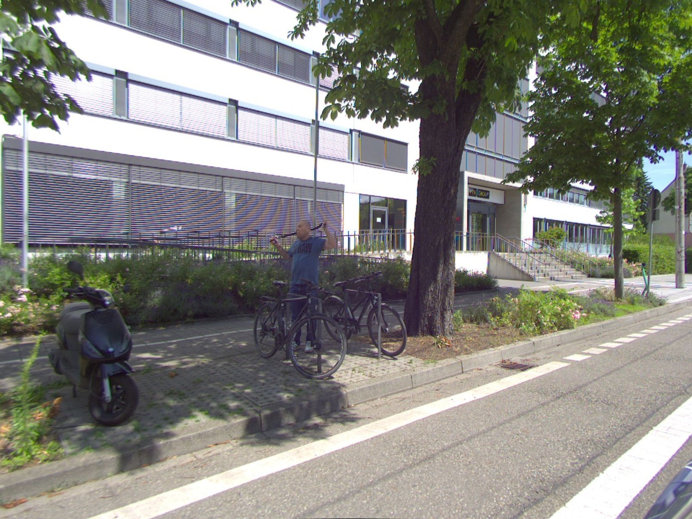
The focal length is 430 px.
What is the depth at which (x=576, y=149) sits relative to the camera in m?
11.7

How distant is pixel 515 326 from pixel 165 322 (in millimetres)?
6602

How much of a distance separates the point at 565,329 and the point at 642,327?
2.50 m

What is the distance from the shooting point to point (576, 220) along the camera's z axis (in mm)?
37649

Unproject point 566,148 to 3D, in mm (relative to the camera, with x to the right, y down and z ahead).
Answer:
(6145, -2970, 11820)

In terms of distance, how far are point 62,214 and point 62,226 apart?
35cm

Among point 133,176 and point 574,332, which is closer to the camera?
point 574,332

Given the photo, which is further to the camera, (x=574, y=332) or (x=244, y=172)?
(x=244, y=172)

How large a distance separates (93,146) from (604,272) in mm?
24761

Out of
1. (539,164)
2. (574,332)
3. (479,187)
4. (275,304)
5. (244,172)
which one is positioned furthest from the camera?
(479,187)

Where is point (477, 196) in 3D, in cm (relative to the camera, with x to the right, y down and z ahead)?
(792, -368, 2568)

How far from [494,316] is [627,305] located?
203 inches

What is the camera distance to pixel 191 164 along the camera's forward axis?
16170mm

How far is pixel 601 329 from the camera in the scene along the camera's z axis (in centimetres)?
869

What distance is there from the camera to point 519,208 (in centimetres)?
2700

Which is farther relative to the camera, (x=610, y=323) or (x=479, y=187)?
(x=479, y=187)

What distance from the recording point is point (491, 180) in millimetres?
24566

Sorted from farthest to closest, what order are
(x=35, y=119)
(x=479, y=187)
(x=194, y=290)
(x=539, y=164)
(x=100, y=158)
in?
(x=479, y=187), (x=100, y=158), (x=539, y=164), (x=194, y=290), (x=35, y=119)

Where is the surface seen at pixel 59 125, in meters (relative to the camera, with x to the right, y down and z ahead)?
(-3.01, -1.35, 4.54)

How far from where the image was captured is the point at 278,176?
1848cm

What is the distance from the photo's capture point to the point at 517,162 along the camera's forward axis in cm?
1459

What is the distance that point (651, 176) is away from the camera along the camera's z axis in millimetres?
78038

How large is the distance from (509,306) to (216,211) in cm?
1200
